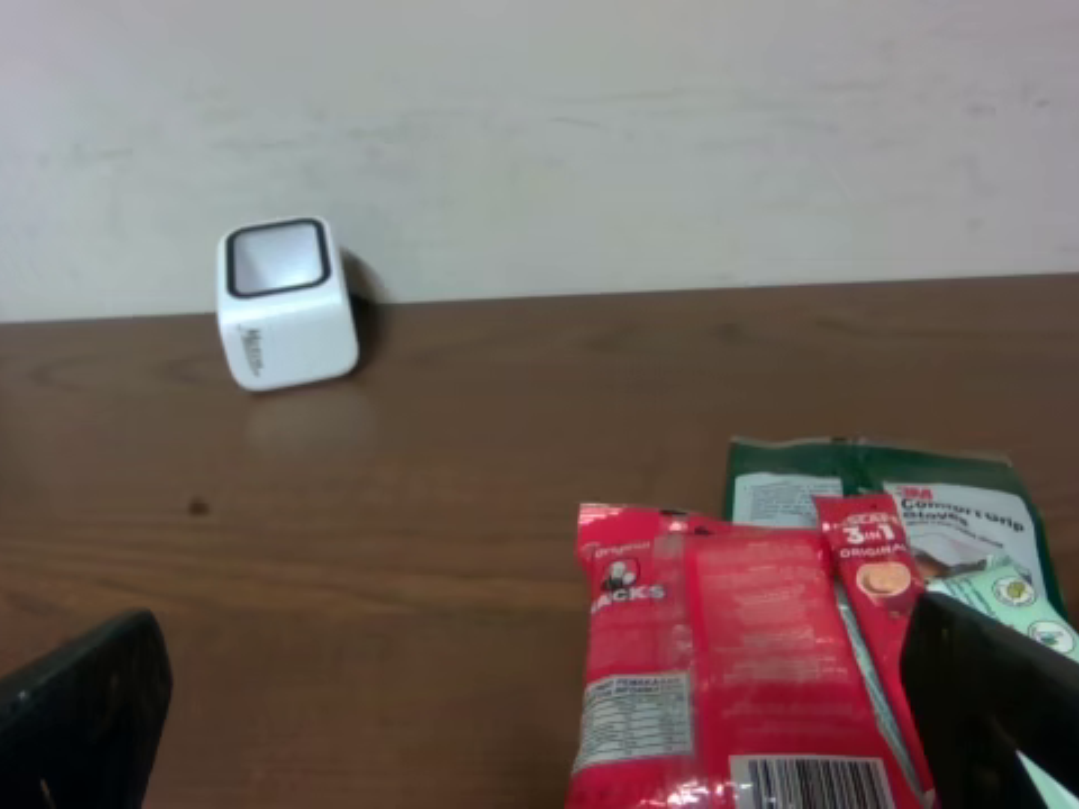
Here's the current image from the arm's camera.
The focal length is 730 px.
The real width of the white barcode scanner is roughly 8.5cm.
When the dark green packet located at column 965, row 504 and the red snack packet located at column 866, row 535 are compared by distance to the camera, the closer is the red snack packet.
